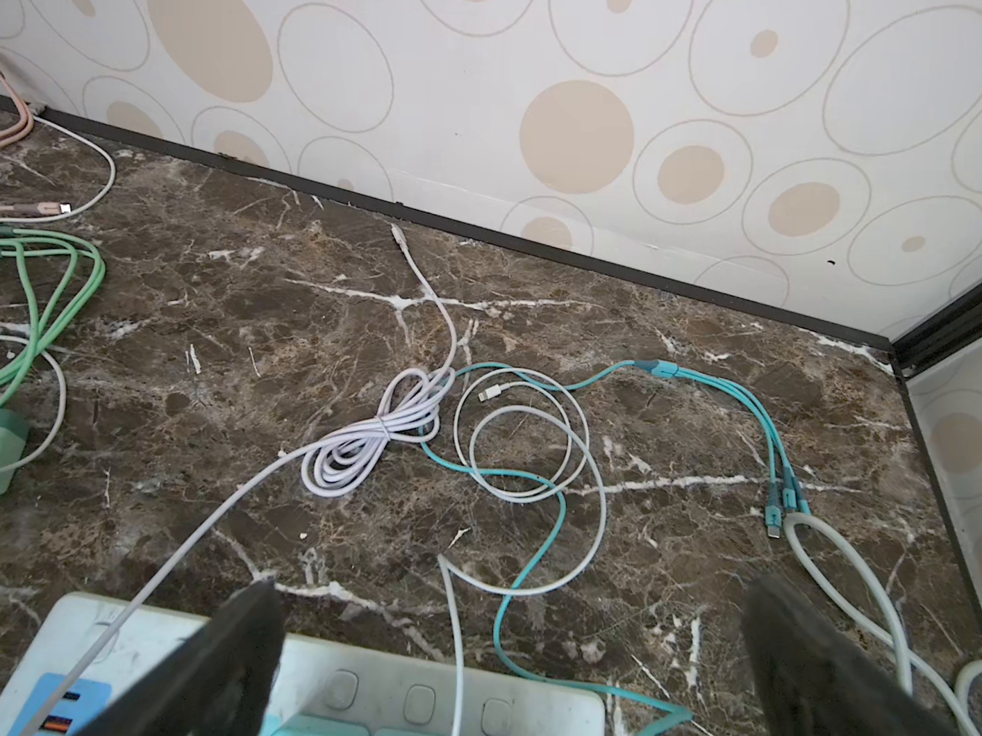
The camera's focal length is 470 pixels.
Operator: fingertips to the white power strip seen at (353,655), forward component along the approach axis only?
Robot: approx. 9.4 cm
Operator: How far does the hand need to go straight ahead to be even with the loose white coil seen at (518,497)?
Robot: approx. 19.7 cm
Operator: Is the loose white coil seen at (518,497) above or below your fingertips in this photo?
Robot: above
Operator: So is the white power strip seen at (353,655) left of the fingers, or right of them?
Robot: left
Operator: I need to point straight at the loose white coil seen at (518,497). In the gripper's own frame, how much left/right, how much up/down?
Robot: right by 0.7 cm; down by 16.5 cm
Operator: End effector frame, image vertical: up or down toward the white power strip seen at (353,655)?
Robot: down
